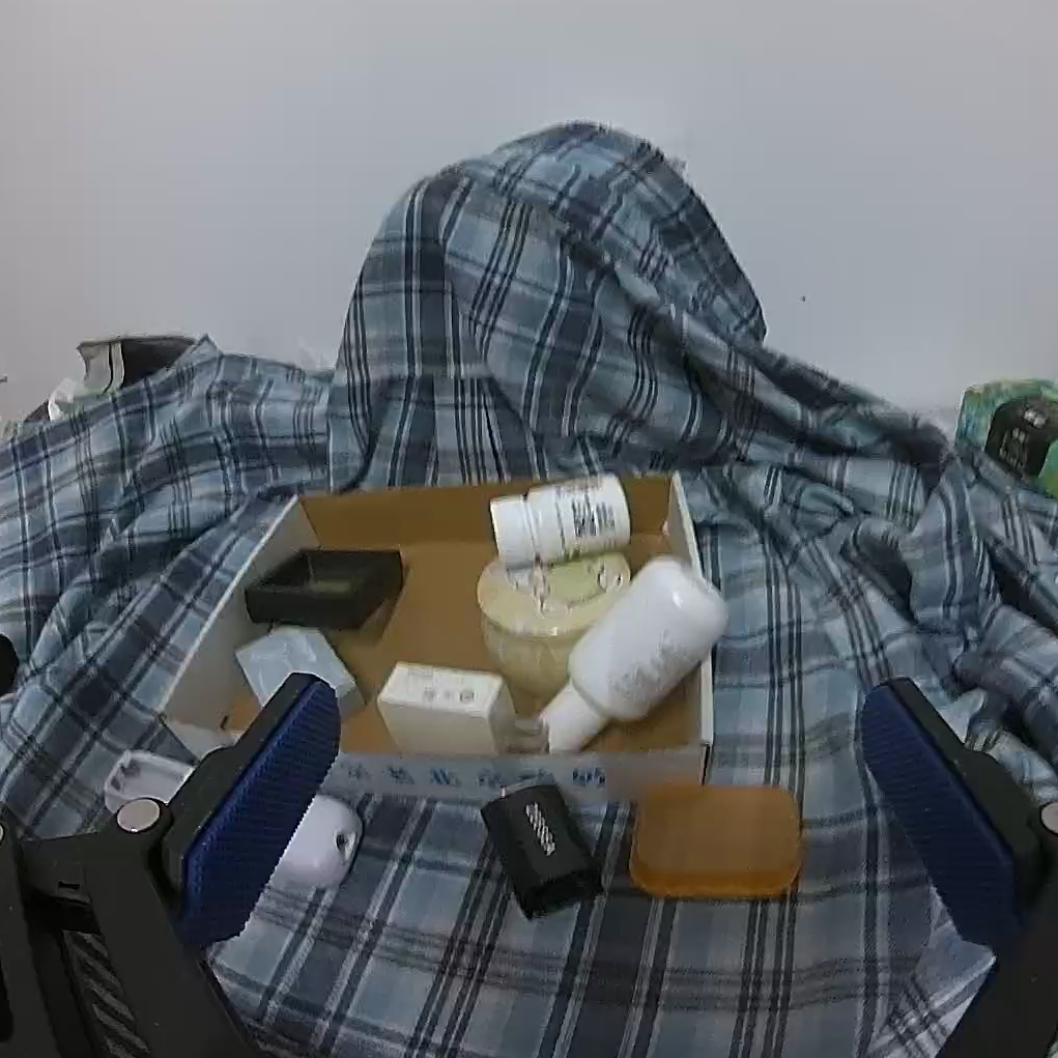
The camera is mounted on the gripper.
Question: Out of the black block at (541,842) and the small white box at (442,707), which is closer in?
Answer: Of the small white box at (442,707) and the black block at (541,842), the one nearer the lens is the black block.

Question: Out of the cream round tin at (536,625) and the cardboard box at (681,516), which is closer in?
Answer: Of the cardboard box at (681,516) and the cream round tin at (536,625), the one nearer the lens is the cream round tin.

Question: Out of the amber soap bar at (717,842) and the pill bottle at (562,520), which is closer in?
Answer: Of the pill bottle at (562,520) and the amber soap bar at (717,842), the one nearer the lens is the amber soap bar.

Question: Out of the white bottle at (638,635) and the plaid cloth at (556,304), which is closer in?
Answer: Of the plaid cloth at (556,304) and the white bottle at (638,635), the one nearer the lens is the white bottle.

